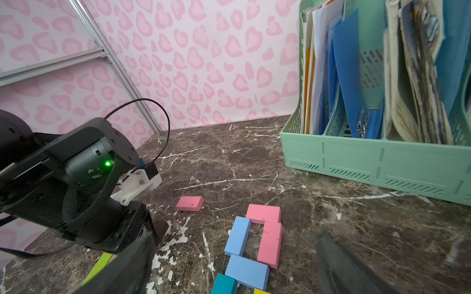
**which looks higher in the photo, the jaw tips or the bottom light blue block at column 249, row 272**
the jaw tips

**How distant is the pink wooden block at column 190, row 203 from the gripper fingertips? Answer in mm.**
312 mm

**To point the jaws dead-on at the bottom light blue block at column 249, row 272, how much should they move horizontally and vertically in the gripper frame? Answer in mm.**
right by 22 mm and down by 170 mm

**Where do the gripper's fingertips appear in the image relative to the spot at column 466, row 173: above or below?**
below

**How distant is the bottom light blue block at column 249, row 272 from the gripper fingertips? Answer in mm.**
188 mm

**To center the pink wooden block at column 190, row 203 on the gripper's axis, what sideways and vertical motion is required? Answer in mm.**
left by 102 mm and down by 191 mm

